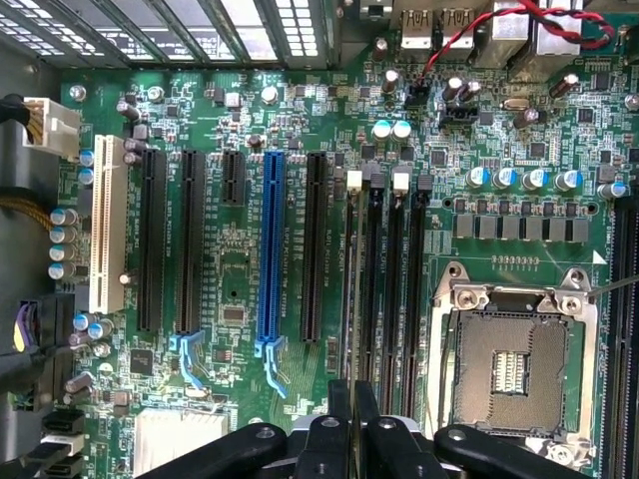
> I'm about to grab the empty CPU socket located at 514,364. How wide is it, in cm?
about 5.0 centimetres
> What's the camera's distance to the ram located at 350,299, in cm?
about 19.1 centimetres
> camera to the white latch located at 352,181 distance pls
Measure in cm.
about 17.4 centimetres
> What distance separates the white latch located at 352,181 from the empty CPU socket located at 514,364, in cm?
about 11.7 centimetres
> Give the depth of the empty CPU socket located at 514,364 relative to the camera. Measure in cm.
about 18.6 centimetres
